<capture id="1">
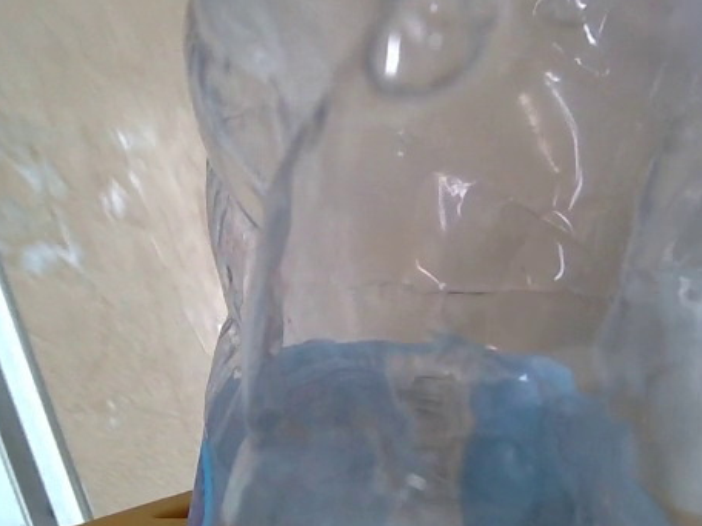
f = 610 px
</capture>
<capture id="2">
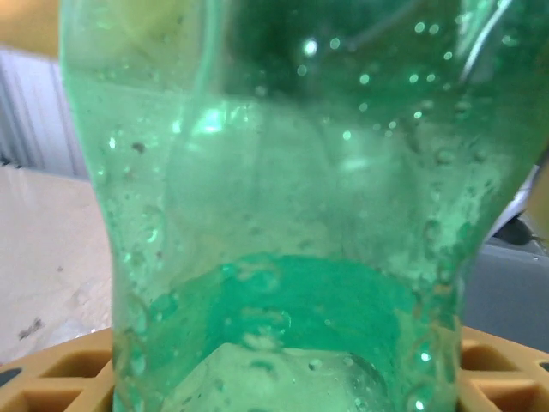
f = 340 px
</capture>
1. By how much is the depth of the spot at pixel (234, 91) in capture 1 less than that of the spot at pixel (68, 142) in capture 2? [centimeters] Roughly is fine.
54 centimetres
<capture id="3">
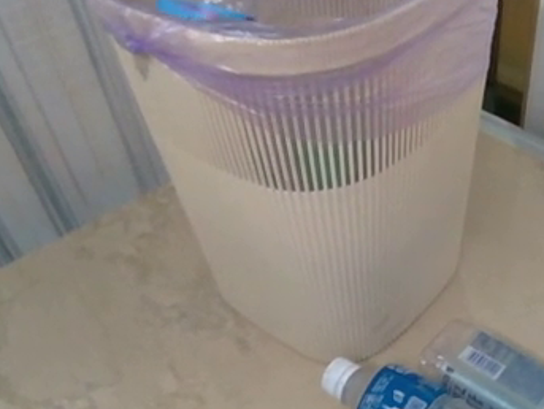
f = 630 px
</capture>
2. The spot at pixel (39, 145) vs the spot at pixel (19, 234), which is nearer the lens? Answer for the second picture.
the spot at pixel (19, 234)
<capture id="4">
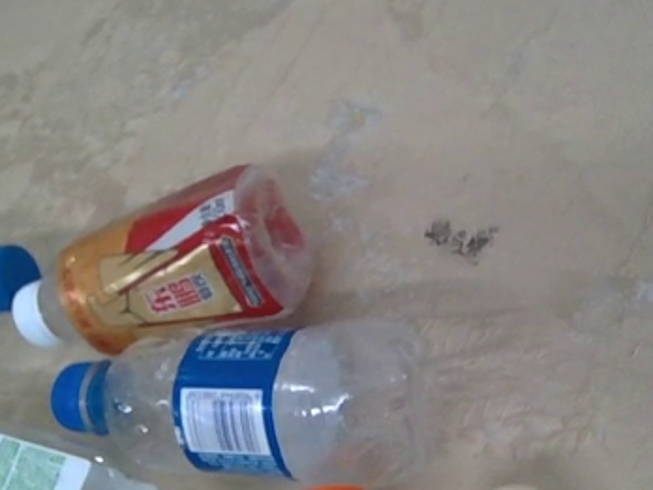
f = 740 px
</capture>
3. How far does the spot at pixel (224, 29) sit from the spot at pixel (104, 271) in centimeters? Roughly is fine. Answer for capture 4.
19 centimetres
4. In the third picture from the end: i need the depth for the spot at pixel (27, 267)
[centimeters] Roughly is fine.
51 centimetres
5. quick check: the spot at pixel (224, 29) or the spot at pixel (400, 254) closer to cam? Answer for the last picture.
the spot at pixel (400, 254)
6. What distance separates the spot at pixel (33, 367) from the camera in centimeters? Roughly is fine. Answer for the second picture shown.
6 centimetres
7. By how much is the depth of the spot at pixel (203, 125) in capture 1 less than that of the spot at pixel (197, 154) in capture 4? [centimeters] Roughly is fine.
23 centimetres
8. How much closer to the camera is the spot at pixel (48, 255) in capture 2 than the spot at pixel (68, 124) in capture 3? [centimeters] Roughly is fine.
22 centimetres
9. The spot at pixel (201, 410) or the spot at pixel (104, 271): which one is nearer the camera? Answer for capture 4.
the spot at pixel (201, 410)
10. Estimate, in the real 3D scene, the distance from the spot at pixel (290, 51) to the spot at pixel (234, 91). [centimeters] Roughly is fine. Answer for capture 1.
2 centimetres
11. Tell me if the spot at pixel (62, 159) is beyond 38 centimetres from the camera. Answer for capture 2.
yes
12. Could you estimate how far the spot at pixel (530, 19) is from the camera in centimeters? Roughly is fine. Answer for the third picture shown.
76 centimetres
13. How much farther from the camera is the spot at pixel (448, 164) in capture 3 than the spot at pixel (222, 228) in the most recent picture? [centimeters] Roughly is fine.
16 centimetres
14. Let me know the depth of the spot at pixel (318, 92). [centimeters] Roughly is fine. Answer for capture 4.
39 centimetres
